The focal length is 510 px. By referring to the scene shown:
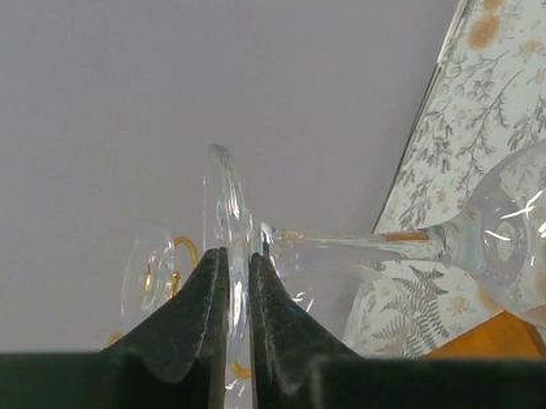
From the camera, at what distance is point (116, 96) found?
1.561ft

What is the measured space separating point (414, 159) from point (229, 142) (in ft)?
0.757

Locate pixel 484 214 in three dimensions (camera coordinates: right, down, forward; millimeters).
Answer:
(74, 4, 183)

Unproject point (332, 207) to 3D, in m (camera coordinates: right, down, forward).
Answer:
(0.073, 0.003, 0.638)

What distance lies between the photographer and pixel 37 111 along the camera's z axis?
448mm

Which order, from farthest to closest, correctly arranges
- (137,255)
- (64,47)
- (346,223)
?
(346,223) > (137,255) > (64,47)

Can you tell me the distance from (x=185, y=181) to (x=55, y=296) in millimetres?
177

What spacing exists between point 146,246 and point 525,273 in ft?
1.364

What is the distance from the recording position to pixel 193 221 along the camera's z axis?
554mm

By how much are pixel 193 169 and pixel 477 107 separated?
1.043 ft

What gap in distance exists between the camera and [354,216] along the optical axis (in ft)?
2.156

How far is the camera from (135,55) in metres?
0.473

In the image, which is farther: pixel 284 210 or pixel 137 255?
pixel 284 210

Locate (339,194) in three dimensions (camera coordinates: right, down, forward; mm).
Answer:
(82, -13, 637)

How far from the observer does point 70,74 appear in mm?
451

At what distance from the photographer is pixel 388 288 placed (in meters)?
0.609

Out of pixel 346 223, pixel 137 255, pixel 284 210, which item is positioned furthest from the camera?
pixel 346 223

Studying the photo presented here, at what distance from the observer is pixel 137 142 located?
49.9cm

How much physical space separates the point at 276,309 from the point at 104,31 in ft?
1.396

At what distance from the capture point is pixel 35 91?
1.451ft

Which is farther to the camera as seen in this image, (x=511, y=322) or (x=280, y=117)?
(x=280, y=117)

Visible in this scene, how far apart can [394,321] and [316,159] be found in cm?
20.7

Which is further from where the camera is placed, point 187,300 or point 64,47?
point 64,47
